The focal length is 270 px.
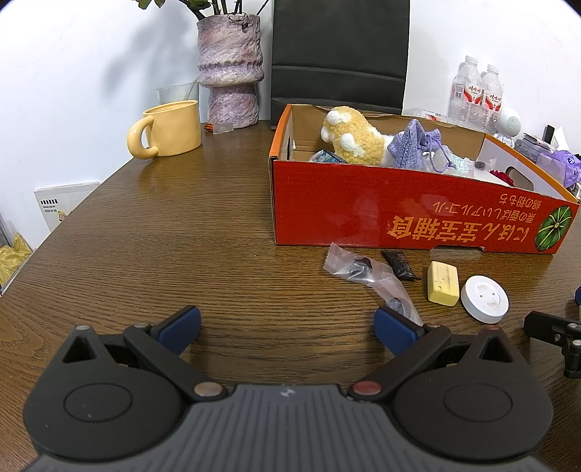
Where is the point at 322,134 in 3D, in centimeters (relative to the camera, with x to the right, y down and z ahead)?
(4.2, -14.1, 33.0)

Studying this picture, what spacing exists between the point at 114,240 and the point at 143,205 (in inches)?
2.46

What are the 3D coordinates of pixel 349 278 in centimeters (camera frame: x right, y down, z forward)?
(4.1, 2.3, 17.9)

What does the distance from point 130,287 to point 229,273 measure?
0.076 meters

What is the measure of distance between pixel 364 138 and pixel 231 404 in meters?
0.288

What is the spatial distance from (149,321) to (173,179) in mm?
221

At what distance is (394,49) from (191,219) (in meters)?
0.458

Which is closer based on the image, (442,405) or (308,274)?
(442,405)

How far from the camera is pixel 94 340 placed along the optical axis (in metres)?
0.068

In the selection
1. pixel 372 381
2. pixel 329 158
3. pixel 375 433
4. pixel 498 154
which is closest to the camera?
pixel 375 433

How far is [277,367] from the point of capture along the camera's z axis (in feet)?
0.436

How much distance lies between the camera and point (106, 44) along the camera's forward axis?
43.9 centimetres

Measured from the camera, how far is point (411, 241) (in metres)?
0.201

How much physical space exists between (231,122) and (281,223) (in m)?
0.382

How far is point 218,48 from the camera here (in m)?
0.386

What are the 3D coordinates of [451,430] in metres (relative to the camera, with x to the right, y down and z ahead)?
(0.032, 0.037, 0.037)

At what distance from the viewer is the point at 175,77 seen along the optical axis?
522 mm

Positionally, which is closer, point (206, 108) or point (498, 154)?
point (498, 154)

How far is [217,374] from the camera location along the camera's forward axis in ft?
0.420

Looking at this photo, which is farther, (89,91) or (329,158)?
(89,91)

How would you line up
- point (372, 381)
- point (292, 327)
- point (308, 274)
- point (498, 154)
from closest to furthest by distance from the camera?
point (372, 381), point (292, 327), point (308, 274), point (498, 154)

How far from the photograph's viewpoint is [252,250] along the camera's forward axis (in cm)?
20.8

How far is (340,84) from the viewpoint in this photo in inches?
17.04
